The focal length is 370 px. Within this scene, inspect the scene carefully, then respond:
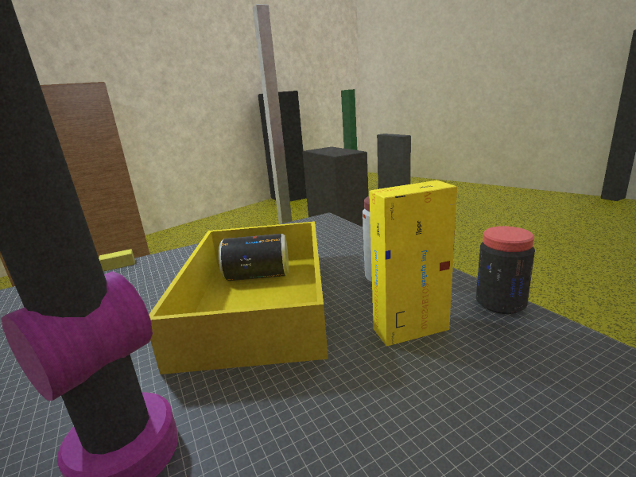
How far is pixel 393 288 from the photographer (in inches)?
16.88

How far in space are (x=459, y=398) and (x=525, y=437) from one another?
2.45 inches

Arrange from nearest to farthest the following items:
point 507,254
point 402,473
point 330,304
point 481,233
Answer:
1. point 402,473
2. point 507,254
3. point 330,304
4. point 481,233

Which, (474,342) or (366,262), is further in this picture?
(366,262)

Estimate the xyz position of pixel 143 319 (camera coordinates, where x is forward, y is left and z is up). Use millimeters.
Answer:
(295, 139, -64)

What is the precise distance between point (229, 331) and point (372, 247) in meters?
0.193

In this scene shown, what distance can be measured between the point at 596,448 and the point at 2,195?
47.9 cm

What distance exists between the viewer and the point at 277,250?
612 mm

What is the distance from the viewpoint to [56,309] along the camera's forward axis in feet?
0.839

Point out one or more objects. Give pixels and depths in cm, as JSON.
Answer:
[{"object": "box", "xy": [412, 259], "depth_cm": 42.3}, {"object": "jar", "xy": [505, 269], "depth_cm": 47.1}, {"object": "block", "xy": [117, 260], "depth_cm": 74.6}, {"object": "can", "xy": [254, 257], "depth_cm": 61.0}]

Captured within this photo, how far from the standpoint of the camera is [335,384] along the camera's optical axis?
0.402m

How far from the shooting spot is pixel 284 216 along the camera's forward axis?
252.7cm

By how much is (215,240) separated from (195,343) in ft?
0.972

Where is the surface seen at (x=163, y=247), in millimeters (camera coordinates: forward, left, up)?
(2688, 1121, -66)

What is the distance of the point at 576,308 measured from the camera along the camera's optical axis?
1586 mm

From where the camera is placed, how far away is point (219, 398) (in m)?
0.396

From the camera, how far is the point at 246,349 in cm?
43.2

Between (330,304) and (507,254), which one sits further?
(330,304)
